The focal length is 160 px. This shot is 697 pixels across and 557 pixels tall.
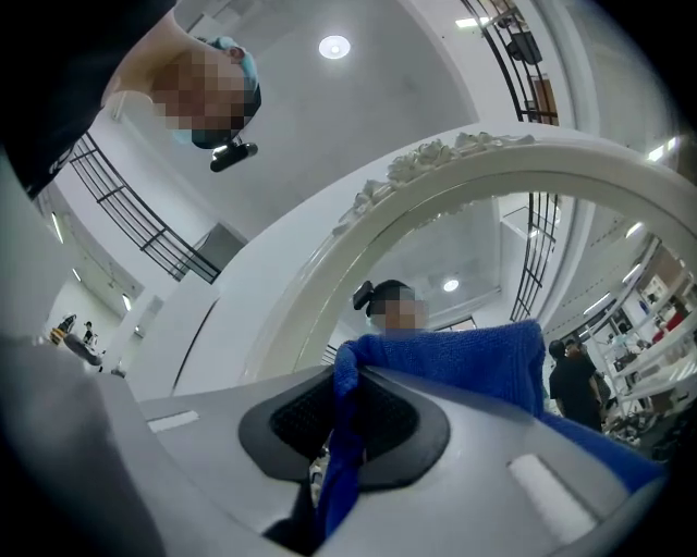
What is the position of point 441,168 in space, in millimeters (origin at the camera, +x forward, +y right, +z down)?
(179, 126, -153)

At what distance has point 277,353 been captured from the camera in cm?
14.7

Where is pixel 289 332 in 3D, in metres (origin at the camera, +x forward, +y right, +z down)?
(0.159, -0.060, 0.053)

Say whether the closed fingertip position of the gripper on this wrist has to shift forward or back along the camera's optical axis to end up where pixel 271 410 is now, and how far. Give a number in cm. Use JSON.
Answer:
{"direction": "back", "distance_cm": 5.5}

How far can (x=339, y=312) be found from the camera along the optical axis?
0.206m

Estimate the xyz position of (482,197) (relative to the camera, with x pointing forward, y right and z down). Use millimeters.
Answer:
(181, 193, -119)

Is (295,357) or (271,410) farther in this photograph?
(295,357)

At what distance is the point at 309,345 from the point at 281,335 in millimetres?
35

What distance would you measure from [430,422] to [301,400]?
5.5 cm

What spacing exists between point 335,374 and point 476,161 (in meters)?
0.284

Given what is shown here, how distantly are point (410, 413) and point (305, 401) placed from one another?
4.8 centimetres

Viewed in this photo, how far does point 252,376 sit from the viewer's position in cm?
13.1

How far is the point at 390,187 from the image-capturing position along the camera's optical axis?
0.674 ft

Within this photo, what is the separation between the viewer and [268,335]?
6.00 inches

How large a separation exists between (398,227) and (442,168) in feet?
0.345

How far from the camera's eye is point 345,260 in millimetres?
201

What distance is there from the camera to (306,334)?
171 mm

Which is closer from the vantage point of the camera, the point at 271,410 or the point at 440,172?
the point at 271,410

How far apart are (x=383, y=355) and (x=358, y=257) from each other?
134mm

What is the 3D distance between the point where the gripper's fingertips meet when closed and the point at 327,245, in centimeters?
14.6

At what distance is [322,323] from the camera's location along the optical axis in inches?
7.33

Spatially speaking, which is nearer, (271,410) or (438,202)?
(271,410)

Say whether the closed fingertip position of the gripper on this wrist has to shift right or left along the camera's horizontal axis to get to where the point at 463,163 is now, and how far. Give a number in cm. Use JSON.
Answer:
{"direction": "right", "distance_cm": 16.0}

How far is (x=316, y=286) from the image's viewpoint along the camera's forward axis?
0.183m

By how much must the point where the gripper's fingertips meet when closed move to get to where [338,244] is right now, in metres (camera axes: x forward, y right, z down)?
(0.095, -0.005, -0.099)
